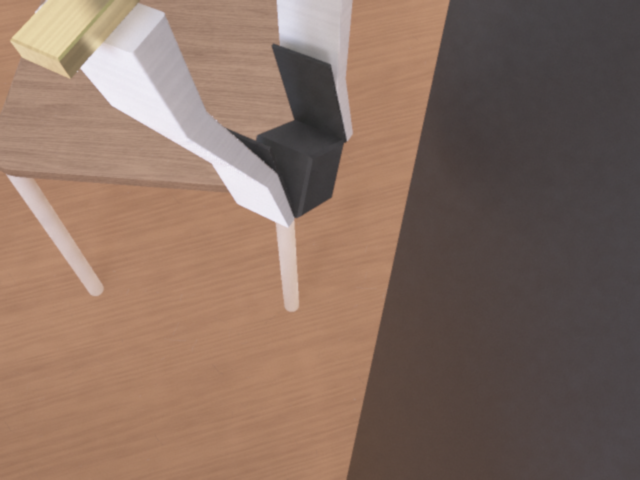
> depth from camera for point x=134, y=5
6 inches
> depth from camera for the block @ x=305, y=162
10 inches
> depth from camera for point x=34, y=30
6 inches
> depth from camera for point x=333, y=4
9 inches
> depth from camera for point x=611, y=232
6 inches
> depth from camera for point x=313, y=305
54 inches
